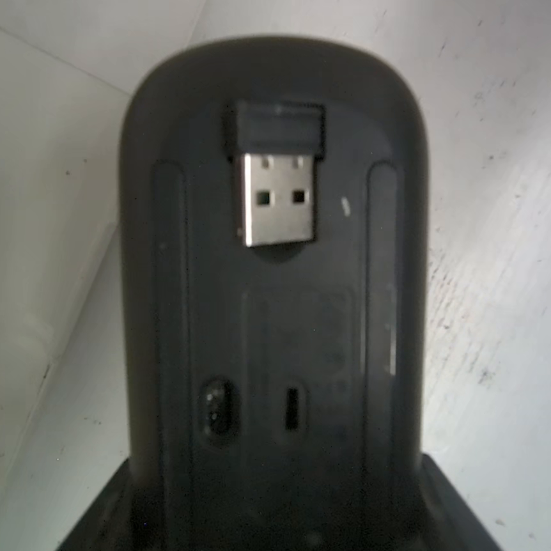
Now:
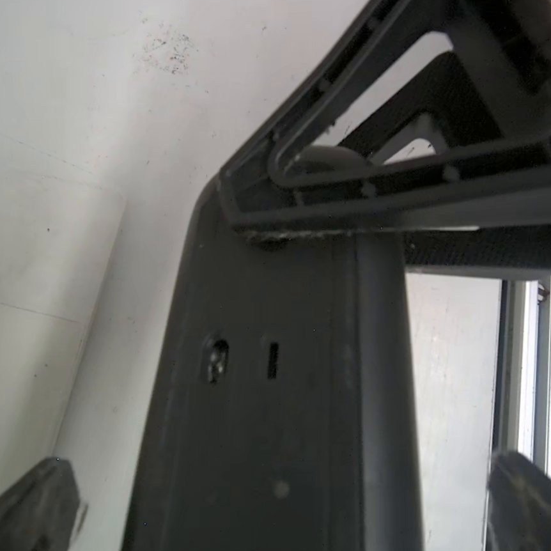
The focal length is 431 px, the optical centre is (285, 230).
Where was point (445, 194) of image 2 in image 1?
moved
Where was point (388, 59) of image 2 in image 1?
moved
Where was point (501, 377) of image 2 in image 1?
out of view
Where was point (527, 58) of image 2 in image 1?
moved
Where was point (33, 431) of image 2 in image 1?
[60, 258]
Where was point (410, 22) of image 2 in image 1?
moved
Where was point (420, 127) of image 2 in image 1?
out of view
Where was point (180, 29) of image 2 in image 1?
out of view
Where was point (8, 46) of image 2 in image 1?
out of view
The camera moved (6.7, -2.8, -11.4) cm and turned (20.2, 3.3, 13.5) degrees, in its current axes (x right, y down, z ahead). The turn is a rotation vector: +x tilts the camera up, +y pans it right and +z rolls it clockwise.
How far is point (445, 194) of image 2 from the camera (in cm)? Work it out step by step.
Match in image 1: it moved, so can't triangulate
Estimated depth ≈ 7.5 cm
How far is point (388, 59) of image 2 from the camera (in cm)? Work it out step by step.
Match in image 1: it moved, so can't triangulate
Estimated depth ≈ 9.3 cm
